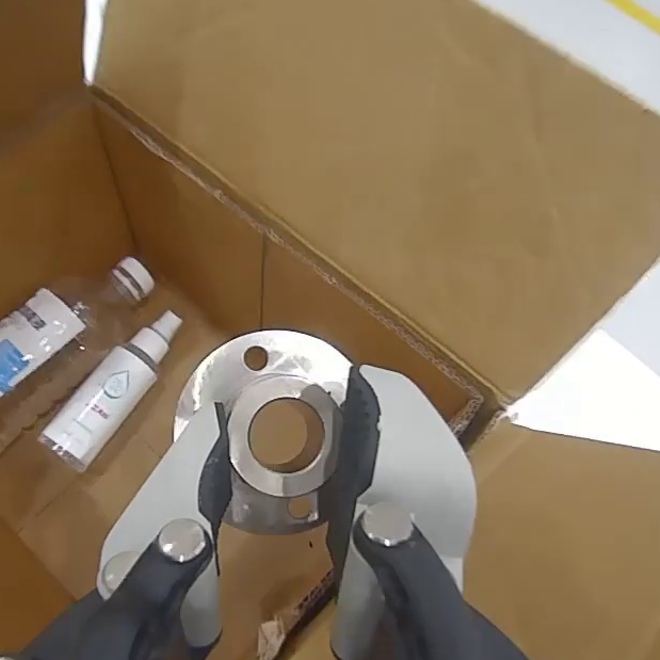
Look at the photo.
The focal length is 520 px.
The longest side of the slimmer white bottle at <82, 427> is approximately 13.6 cm.
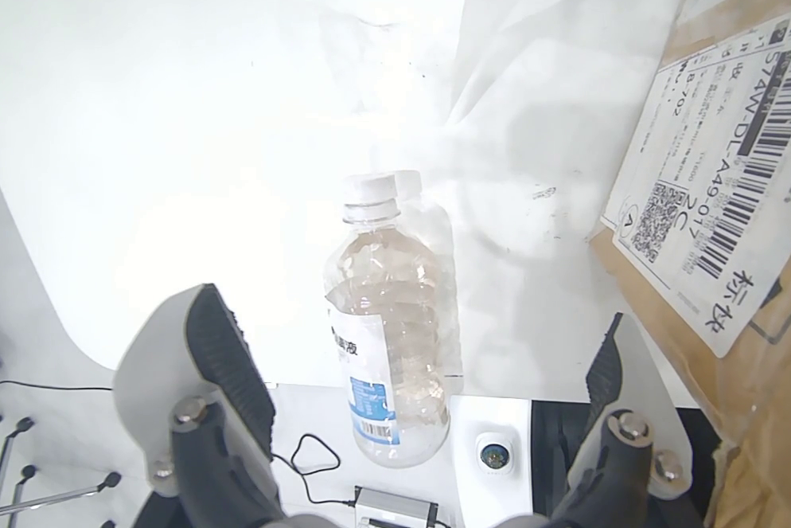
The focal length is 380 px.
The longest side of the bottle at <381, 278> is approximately 17.6 cm.
